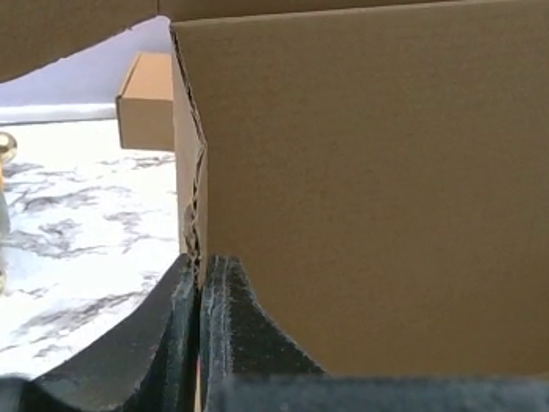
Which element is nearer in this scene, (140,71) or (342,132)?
(342,132)

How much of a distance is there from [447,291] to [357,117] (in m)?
0.086

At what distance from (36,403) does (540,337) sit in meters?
0.264

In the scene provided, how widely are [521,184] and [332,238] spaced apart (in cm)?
6.9

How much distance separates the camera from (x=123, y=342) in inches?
3.54

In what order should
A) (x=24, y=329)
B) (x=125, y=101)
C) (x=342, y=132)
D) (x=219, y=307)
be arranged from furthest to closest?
(x=125, y=101), (x=24, y=329), (x=342, y=132), (x=219, y=307)

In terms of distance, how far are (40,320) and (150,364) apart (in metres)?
0.321

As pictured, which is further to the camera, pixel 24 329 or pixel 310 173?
pixel 24 329

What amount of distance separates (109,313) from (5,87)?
302 millimetres

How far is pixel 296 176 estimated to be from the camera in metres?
0.178

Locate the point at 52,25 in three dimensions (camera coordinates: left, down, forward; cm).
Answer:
(4.5, -3.6, 12.1)

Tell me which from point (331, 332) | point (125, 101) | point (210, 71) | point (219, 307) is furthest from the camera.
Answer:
point (125, 101)

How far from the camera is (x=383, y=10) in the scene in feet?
0.521

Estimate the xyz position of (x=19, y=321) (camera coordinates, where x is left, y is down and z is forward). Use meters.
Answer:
(0.156, 0.071, 0.369)

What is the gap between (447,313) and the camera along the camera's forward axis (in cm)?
23.3

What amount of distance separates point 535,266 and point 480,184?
0.054 m

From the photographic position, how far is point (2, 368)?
342mm

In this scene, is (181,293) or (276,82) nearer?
(181,293)

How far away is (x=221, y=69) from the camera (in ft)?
0.504

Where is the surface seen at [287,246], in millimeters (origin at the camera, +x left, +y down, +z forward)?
(-4, 12, 190)

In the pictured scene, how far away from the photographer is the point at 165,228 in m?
0.449

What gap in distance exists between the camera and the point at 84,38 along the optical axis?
129mm

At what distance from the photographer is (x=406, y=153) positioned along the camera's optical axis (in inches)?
7.35
